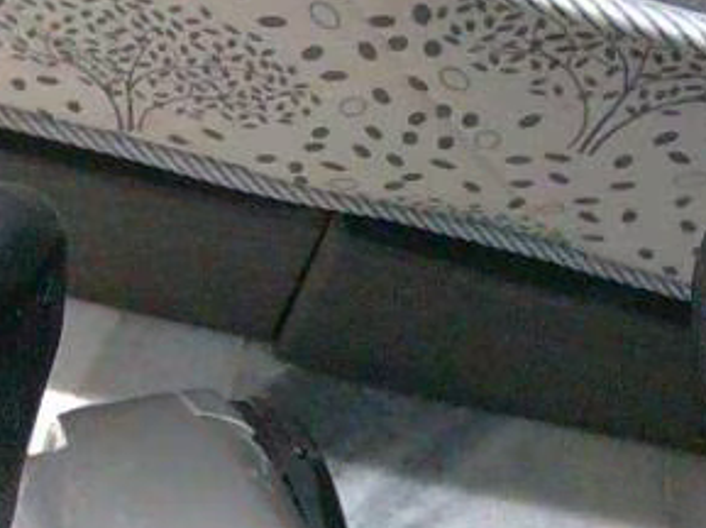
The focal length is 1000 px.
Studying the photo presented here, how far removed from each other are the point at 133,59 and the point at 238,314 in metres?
0.252

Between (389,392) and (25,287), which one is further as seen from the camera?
(389,392)

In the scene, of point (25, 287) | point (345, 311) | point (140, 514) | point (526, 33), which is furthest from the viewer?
point (345, 311)

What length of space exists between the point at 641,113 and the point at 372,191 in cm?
10.3

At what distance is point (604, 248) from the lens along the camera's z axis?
1.170ft

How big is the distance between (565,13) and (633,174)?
3.40 inches

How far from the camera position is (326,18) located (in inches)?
10.21

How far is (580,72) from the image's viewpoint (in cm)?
26.4

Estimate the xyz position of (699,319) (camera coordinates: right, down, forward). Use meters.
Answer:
(0.036, 0.006, 0.105)

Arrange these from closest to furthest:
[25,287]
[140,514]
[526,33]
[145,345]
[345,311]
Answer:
1. [25,287]
2. [140,514]
3. [526,33]
4. [345,311]
5. [145,345]

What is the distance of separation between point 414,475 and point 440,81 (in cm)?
34.0

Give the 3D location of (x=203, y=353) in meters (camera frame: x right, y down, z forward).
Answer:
(-0.084, 0.050, 0.564)

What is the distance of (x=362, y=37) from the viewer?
0.866 feet

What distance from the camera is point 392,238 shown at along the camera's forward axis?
0.384 m

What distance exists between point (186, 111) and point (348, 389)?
0.290m

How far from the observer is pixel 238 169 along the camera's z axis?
0.356 metres

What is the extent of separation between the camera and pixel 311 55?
27.5 cm

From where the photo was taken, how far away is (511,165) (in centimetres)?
31.4

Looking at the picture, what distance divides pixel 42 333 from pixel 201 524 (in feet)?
0.362

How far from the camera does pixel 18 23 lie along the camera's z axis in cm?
28.6

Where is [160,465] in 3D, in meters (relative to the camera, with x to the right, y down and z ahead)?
(-0.041, 0.043, 0.213)

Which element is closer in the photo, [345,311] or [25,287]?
[25,287]
